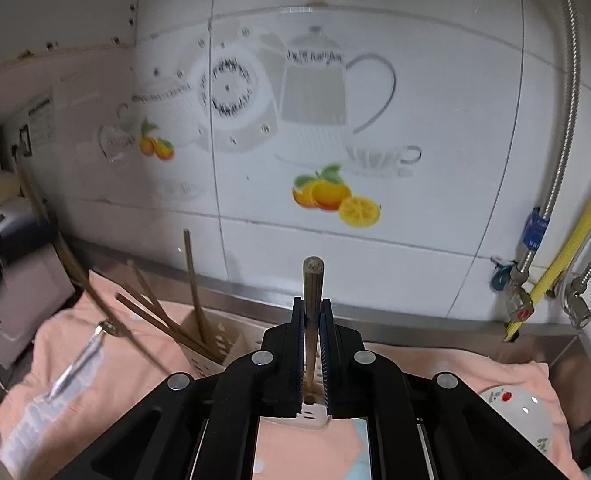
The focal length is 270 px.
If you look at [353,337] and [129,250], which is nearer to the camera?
[353,337]

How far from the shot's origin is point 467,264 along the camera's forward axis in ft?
0.929

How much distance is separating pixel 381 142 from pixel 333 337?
21.3 centimetres

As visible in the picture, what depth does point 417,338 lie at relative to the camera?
33.4 cm

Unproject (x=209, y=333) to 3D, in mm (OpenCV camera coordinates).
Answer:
(-114, 122, 326)

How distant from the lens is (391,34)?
7.18 inches

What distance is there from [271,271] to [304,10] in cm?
32.2

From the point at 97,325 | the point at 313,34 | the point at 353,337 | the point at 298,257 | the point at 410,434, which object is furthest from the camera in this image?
the point at 97,325

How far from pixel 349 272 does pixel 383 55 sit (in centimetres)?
25.4

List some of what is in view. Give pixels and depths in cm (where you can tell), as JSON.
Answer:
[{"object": "pink cloth", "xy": [440, 365], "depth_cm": 33.9}, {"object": "metal spoon", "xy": [76, 363]}, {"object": "beige slotted holder", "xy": [217, 346], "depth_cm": 33.9}, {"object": "white flowered bowl", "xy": [523, 418]}]

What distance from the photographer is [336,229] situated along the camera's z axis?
1.010ft

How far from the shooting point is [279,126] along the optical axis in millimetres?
261

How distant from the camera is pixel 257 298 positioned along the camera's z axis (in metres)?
0.375

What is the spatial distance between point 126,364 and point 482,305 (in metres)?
0.575

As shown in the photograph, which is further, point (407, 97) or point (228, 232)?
point (228, 232)

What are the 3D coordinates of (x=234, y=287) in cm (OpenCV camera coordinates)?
(-9.2, 7.1, 39.3)

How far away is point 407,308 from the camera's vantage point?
0.343 meters

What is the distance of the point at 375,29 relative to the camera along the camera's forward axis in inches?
7.24
